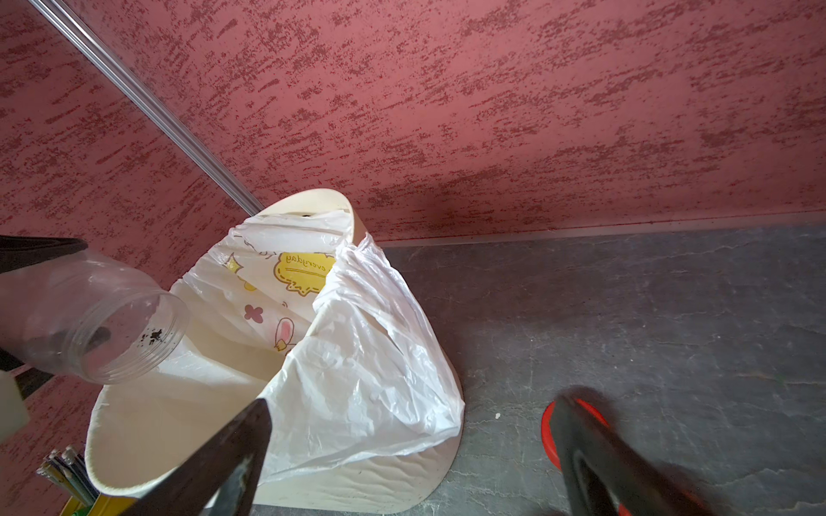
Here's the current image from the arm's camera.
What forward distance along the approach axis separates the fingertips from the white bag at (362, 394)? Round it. 7 cm in the pointing direction.
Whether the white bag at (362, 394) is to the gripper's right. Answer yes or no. no
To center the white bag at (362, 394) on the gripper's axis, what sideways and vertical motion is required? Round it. You'd move 3 cm left and 7 cm down.
